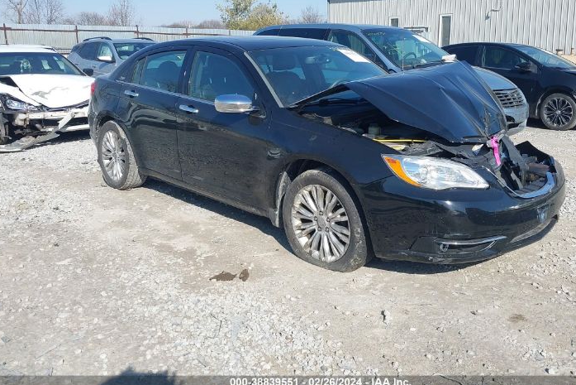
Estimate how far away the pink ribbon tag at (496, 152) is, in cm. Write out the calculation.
Endpoints: (493, 136), (497, 166)
Real size: about 23.6 cm
Size in the image = sqrt((497 - 493)^2 + (166 - 136)^2) = 30 px
Focal length: about 560 px
Distance = focal length * real size / size in the image = 560 * 23.6 / 30 = 440.5 cm
